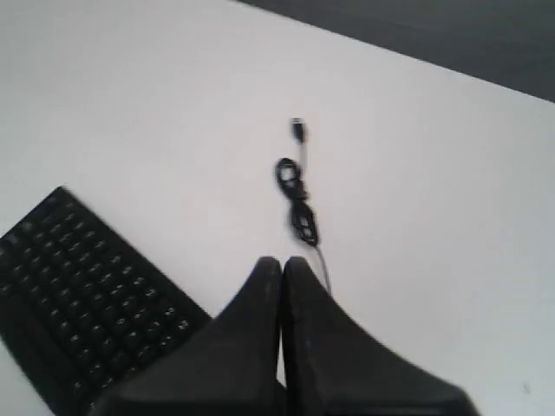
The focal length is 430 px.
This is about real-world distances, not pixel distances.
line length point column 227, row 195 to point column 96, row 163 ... 18.6 cm
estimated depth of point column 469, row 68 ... 82.5 cm
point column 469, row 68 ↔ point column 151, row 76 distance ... 59.0 cm
